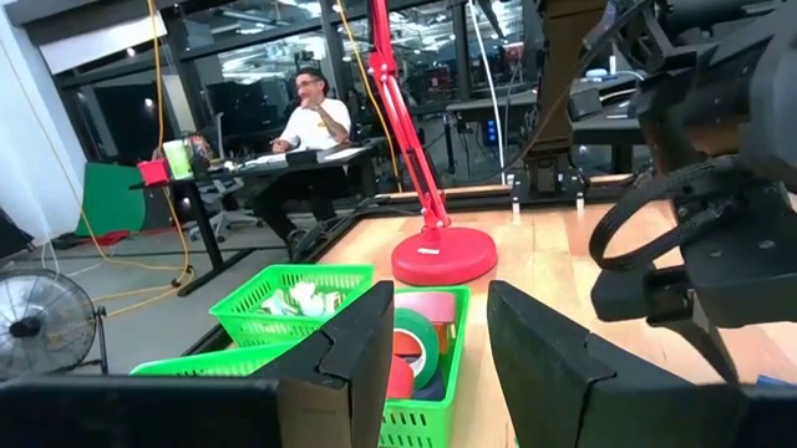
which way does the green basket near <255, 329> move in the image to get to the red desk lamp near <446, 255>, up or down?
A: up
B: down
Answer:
A
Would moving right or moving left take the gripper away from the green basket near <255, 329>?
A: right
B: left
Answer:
A
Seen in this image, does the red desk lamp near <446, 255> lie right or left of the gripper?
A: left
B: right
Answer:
B
